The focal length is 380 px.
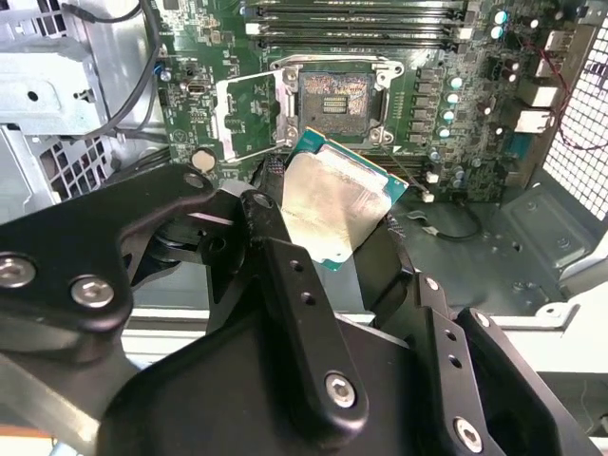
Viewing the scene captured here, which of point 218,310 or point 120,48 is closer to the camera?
point 218,310

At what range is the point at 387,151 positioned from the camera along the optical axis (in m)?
0.33

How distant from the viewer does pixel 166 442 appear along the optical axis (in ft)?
0.17

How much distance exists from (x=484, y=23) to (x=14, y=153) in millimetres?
337

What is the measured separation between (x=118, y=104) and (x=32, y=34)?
0.08 meters

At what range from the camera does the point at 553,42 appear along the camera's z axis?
0.26 metres

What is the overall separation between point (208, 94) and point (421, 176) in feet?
0.64

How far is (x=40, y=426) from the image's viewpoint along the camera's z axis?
0.181 ft

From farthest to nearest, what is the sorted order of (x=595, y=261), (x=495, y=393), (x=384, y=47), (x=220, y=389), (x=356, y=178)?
(x=384, y=47) > (x=595, y=261) > (x=356, y=178) > (x=495, y=393) > (x=220, y=389)

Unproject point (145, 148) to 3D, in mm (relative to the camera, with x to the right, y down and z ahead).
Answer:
(-146, -72, 350)

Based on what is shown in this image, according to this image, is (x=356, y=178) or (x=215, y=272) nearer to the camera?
(x=215, y=272)

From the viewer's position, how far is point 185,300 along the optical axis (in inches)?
9.54

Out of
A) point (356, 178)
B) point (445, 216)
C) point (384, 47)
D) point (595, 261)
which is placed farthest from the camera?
point (445, 216)

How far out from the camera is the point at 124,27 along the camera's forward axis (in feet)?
0.94

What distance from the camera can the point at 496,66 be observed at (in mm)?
280

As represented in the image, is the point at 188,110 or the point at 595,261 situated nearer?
the point at 595,261

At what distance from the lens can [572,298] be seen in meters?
0.23

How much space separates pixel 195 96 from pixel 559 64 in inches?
10.79

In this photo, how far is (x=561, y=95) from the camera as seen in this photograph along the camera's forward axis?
269mm

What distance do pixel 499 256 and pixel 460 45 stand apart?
0.16 metres

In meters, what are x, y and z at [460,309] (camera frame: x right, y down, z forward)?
(0.107, 0.056, 0.254)

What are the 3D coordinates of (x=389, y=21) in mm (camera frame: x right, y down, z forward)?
(63, -147, 268)

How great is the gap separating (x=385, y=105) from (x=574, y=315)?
19.5 cm
